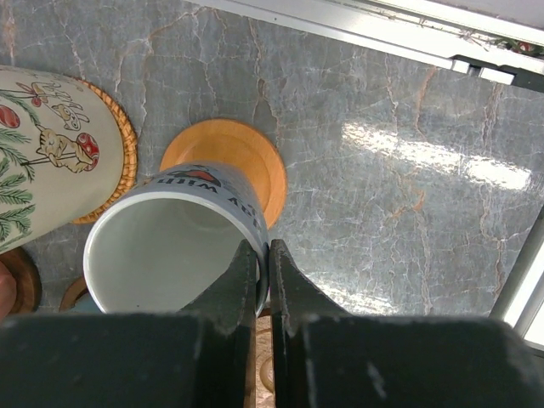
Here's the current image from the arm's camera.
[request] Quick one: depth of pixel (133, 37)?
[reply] Approximately 24.2 cm
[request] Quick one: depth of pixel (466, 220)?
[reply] Approximately 24.6 cm
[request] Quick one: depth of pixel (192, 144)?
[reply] Approximately 24.9 cm
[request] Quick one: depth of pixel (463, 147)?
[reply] Approximately 23.5 cm
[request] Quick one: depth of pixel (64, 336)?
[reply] Approximately 3.3 cm
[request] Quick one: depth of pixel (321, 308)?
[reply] Approximately 8.1 cm
